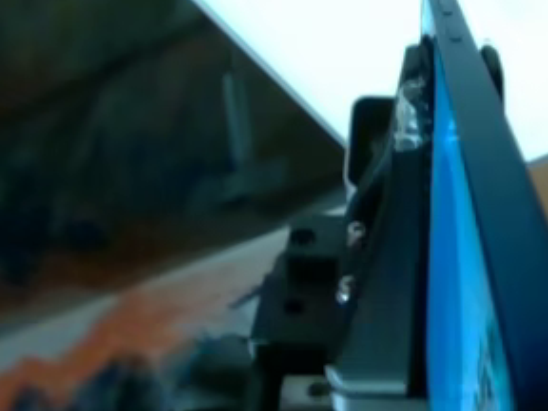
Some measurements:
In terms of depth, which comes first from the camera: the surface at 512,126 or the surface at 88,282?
The surface at 512,126 is closest.

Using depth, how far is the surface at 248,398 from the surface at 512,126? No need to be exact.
Roughly 26 inches.

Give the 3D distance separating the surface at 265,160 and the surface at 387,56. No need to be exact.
That's roughly 17 inches.

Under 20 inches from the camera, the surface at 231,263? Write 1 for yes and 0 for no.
0

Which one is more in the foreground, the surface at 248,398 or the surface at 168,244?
That's the surface at 248,398.

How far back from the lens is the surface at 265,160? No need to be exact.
39 inches from the camera.

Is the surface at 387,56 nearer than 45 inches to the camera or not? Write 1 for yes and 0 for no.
1

